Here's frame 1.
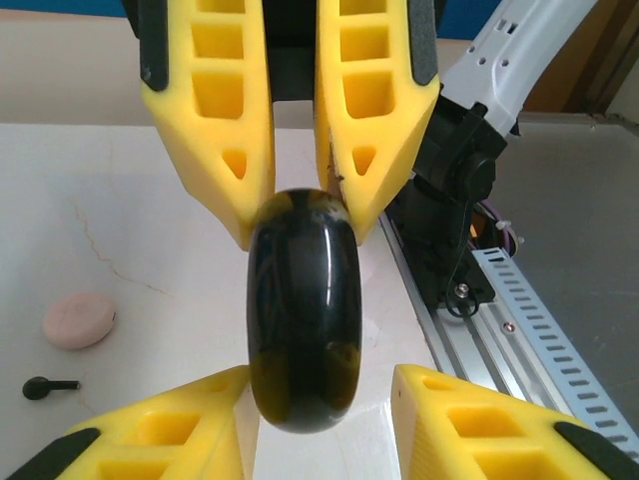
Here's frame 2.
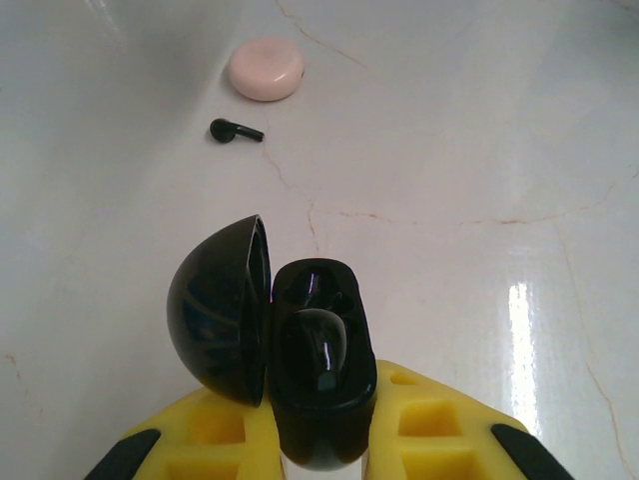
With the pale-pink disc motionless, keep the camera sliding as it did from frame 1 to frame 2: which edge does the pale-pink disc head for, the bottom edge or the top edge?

the top edge

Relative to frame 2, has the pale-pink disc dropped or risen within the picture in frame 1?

dropped

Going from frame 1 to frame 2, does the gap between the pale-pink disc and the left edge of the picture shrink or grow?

grow

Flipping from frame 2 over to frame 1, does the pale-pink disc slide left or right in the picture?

left

